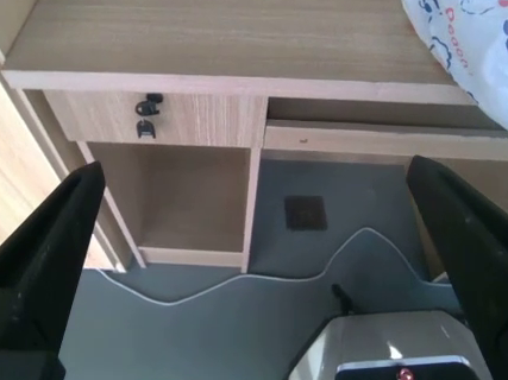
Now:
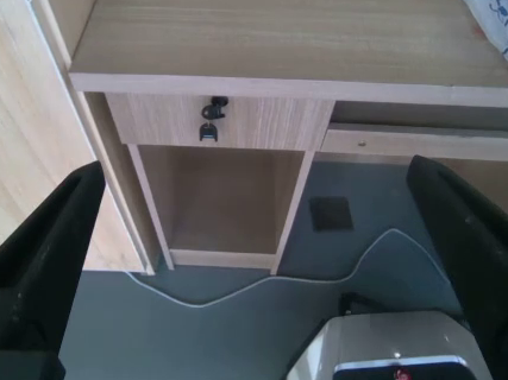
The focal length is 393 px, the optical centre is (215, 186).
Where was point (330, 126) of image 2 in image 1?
[267, 123]
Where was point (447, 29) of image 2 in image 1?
[382, 25]
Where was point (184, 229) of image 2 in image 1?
[155, 228]
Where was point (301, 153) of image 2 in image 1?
[248, 151]
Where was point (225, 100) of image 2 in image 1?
[160, 97]
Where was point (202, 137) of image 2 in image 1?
[141, 133]
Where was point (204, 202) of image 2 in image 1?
[174, 200]
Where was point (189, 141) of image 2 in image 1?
[132, 138]
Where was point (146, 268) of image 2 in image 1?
[116, 266]
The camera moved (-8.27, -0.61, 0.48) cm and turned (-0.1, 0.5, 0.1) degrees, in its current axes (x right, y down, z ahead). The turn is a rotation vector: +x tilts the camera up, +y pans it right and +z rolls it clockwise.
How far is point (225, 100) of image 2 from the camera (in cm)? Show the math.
Match in image 1: (160, 97)
Lens distortion: small
Without the rotation = (160, 97) rotated by (0.1, -0.5, -0.1) degrees = (156, 96)
Disparity in x = 156 - 225 = -69 px
Pixels from centre = 156 - 215 = -59 px
Depth = (focal length * move right - pixels from centre * move ahead) / disparity = (393 * (-8.27) - (-59) * 0.48) / (-69) = (-3250.11 - (-28.32)) / (-69) = -3221.79 / (-69) = 46.7 cm
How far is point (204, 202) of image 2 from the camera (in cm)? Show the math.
Match in image 1: (174, 200)
Lens distortion: small
Without the rotation = (174, 200) rotated by (0.1, -0.5, -0.1) degrees = (171, 199)
Disparity in x = 171 - 204 = -33 px
Pixels from centre = 171 - 215 = -44 px
Depth = (focal length * move right - pixels from centre * move ahead) / disparity = (393 * (-8.27) - (-44) * 0.48) / (-33) = (-3250.11 - (-21.12)) / (-33) = -3228.99 / (-33) = 97.8 cm
